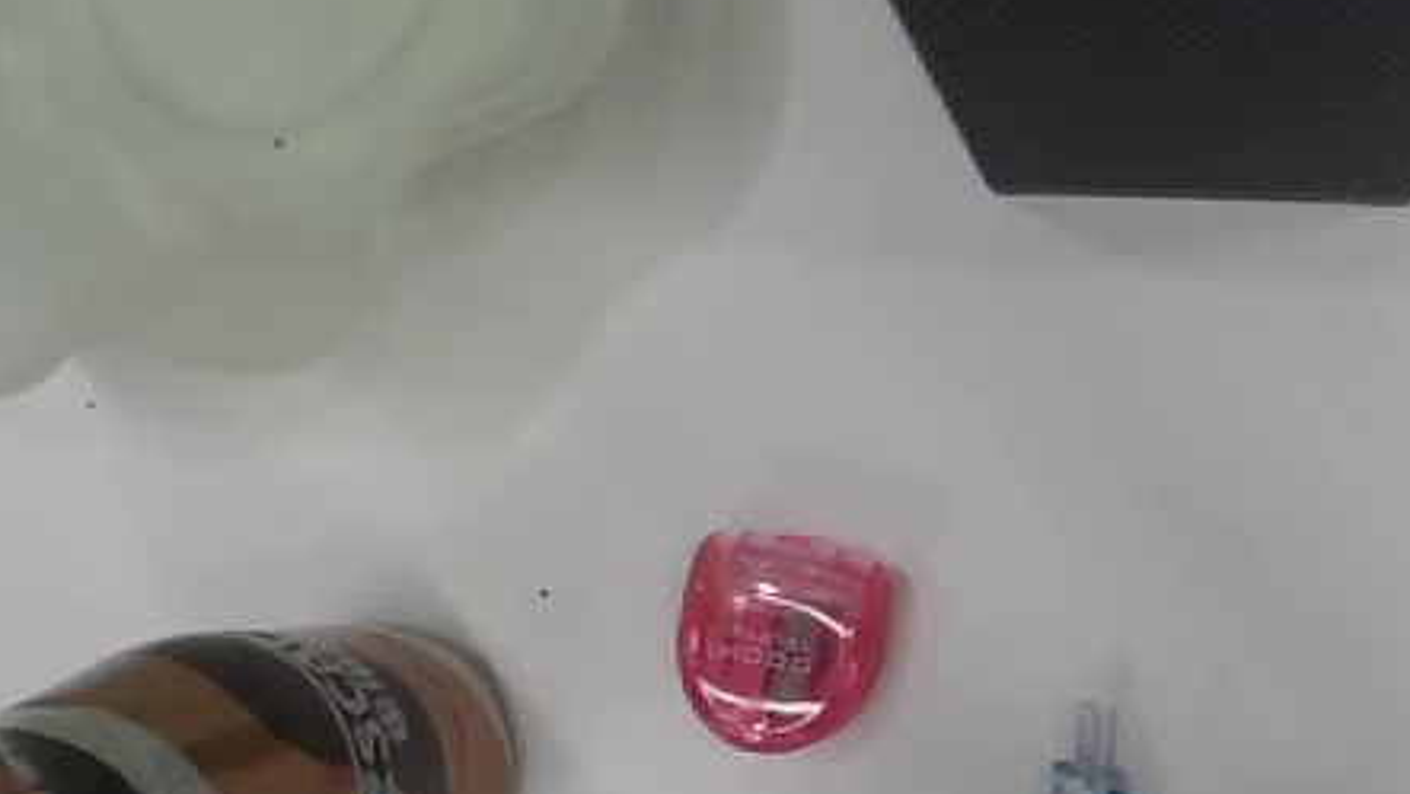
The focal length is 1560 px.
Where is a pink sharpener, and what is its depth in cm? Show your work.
Location: (789, 642)
Edges: (764, 754), (801, 534)
Size in the image = sqrt((801 - 764)^2 + (754 - 534)^2) = 223 px
Physical size ≈ 4.1 cm
Distance = focal length * physical size / size in the image = 1560 * 4.1 / 223 = 28.7 cm
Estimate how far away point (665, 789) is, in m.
0.31
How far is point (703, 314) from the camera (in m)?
0.31
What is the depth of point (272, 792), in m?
0.24
